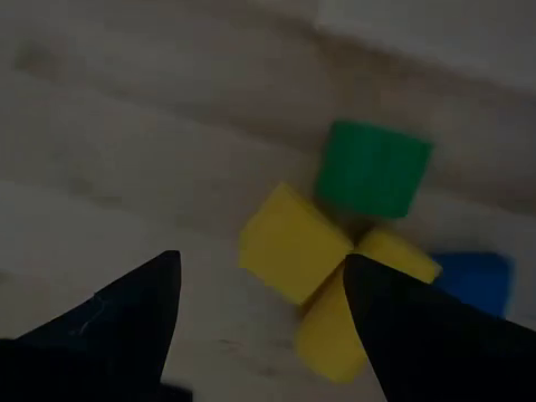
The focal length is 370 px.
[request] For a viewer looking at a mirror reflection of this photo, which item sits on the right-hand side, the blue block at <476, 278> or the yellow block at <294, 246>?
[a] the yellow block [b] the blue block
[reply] [a] the yellow block
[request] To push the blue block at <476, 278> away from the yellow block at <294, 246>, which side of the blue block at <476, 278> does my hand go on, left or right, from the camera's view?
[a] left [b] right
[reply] [a] left
